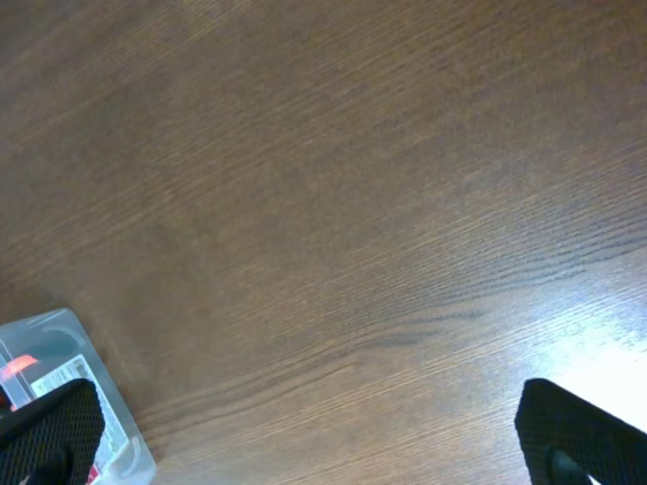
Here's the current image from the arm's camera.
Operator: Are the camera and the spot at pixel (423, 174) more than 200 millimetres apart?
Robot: Yes
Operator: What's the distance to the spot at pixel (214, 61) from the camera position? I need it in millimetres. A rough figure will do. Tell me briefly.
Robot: It's 321 millimetres away.
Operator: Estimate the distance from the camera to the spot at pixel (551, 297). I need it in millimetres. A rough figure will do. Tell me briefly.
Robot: About 320 millimetres from the camera.
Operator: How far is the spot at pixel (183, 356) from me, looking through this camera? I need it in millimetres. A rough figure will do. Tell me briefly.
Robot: Estimated at 353 millimetres.
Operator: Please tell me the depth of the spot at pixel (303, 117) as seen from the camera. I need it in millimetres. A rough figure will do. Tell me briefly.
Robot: About 320 millimetres from the camera.
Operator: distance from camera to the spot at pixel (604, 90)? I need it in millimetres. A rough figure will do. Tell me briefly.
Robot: That's 300 millimetres.
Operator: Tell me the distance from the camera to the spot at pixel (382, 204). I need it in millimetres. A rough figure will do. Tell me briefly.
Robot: Close to 323 millimetres.
